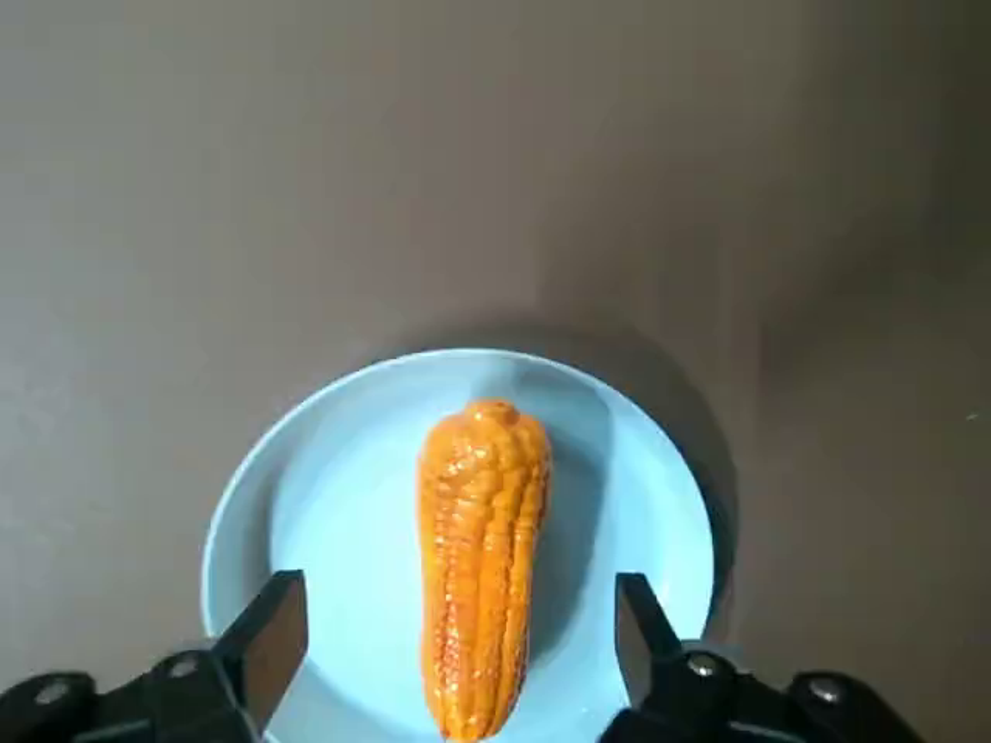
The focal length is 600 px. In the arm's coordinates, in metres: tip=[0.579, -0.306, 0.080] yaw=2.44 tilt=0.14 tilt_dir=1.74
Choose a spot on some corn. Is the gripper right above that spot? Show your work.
Corn: at (485, 525)
Going straight down, the gripper lands at: (458, 523)
Error right in the picture: about 0.008 m
Error up in the picture: about -0.001 m
Picture right, in the arm's axes = (cos(yaw), sin(yaw)) = (cos(2.44), sin(2.44)) = (-0.764, 0.645)
Picture up, in the arm's axes = (-sin(yaw), cos(yaw)) = (-0.645, -0.764)
Move = error right * picture right + error up * picture up = 0.008 * (-0.764, 0.645) + (-0.001) * (-0.645, -0.764) = (-0.005, 0.006) m
New position = tip + move = (0.579, -0.306) + (-0.005, 0.006) = (0.574, -0.300) m
Length of the move = sqrt((-0.005)^2 + 0.006^2) = 0.008 m
Lined up (within 0.02 m)? 0.008 < 0.02, so yes
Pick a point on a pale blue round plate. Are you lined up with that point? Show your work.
Pale blue round plate: at (637, 496)
Going straight down, the gripper lands at: (458, 523)
Error right in the picture: about 0.069 m
Error up in the picture: about -0.007 m (measured parallel to the ground, though from here the point appears above the landing spot)
Picture right, in the arm's axes = (cos(yaw), sin(yaw)) = (cos(2.44), sin(2.44)) = (-0.764, 0.645)
Picture up, in the arm's axes = (-sin(yaw), cos(yaw)) = (-0.645, -0.764)
Move = error right * picture right + error up * picture up = 0.069 * (-0.764, 0.645) + (-0.007) * (-0.645, -0.764) = (-0.048, 0.050) m
New position = tip + move = (0.579, -0.306) + (-0.048, 0.050) = (0.531, -0.256) m
Length of the move = sqrt((-0.048)^2 + 0.050^2) = 0.069 m
Lined up (within 0.02 m)? 0.069 >= 0.02, so no
